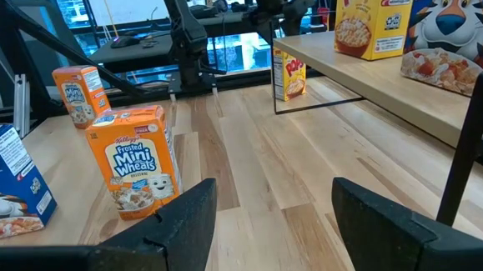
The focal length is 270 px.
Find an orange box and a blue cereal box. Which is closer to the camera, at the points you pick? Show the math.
Orange box: pixel (77, 79), depth: about 51.3 cm
Blue cereal box: pixel (17, 203), depth: about 29.5 cm
Depths: 29.5 < 51.3
Closer to the camera: blue cereal box
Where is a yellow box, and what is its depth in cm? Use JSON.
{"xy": [289, 67], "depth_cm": 57.3}
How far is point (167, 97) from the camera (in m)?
0.705
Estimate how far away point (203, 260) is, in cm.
8.8
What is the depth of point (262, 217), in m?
0.307
